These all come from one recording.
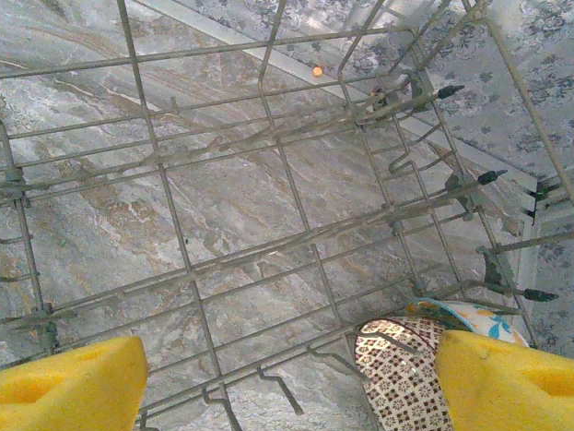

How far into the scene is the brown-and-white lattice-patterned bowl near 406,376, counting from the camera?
315mm

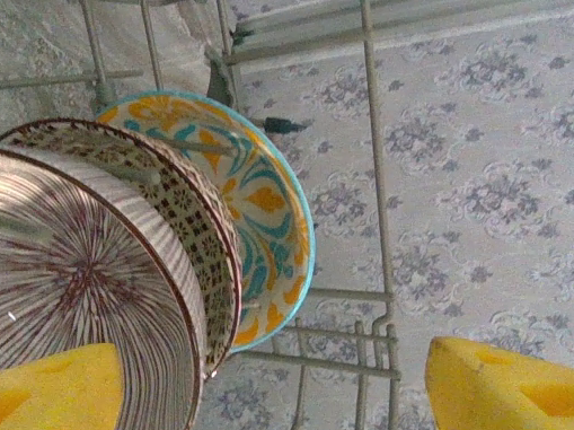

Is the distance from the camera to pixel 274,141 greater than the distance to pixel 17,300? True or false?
True

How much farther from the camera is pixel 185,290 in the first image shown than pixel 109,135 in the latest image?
186mm

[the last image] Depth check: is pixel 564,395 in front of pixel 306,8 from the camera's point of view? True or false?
True

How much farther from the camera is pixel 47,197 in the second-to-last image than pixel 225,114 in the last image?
130mm

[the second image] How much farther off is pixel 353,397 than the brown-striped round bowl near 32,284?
170mm

